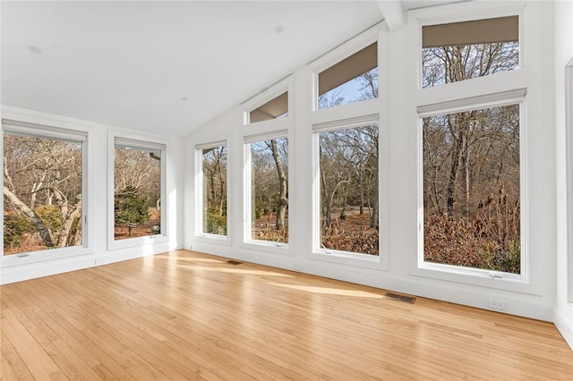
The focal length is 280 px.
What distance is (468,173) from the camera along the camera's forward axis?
3.22 m

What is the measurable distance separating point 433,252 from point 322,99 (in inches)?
103

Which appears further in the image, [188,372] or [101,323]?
[101,323]

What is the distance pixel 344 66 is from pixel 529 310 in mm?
3639

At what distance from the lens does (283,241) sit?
15.5ft

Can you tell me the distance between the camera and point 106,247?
4.87 meters

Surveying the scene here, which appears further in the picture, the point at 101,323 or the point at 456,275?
the point at 456,275

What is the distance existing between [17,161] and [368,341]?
5148 mm

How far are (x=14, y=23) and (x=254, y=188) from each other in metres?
3.54

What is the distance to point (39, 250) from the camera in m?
4.21

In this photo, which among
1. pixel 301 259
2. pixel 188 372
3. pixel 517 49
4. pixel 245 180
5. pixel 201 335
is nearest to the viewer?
pixel 188 372

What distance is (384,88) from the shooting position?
3588 millimetres

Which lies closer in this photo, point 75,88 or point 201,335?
point 201,335

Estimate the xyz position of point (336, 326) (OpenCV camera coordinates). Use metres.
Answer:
(0.46, 1.25, 2.56)

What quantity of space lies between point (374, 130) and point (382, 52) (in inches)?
38.5

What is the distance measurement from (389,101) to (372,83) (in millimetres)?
450

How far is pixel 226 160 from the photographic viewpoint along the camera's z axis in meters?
5.50

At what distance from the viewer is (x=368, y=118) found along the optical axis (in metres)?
3.77

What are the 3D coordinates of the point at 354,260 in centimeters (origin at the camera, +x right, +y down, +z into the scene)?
(92, 96, 381)

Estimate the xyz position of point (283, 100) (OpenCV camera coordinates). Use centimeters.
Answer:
(-5, -152, 472)

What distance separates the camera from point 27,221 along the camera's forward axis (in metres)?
4.11

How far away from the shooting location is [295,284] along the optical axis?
374 cm

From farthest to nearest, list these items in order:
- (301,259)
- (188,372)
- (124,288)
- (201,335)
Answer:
(301,259), (124,288), (201,335), (188,372)
